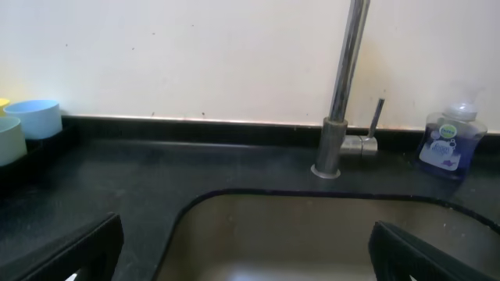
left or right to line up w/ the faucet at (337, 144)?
Right.
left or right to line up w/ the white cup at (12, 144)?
Left.
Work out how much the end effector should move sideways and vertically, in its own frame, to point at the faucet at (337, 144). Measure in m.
To line the gripper up with the faucet at (337, 144) in its own frame, it should move 0.132 m to the right and 0.114 m down.
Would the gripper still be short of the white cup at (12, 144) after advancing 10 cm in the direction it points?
Yes.
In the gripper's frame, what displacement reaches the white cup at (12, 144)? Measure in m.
It's 0.344 m to the left, 0.101 m down and 0.242 m forward.
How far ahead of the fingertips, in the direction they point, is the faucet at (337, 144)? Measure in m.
Still 0.275 m.
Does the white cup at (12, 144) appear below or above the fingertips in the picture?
In the picture, the white cup at (12, 144) is above the fingertips.
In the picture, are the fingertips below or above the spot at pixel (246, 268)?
In the picture, the fingertips are above the spot at pixel (246, 268).
